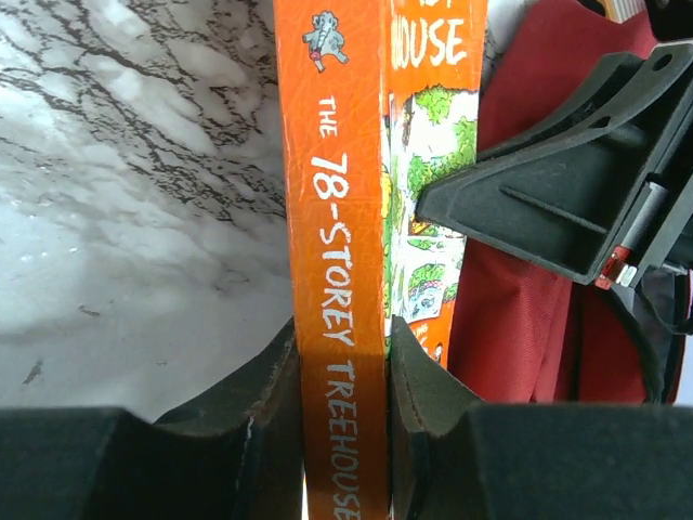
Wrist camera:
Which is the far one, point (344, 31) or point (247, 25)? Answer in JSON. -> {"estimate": "point (247, 25)"}
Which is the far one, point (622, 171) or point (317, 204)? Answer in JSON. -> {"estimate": "point (622, 171)"}
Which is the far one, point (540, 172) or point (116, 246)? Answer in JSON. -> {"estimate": "point (540, 172)"}
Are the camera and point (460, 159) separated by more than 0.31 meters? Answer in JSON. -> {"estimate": false}
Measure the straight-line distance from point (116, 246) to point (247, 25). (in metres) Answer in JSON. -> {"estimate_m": 0.082}
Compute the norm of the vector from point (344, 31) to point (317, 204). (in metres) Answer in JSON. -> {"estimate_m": 0.032}
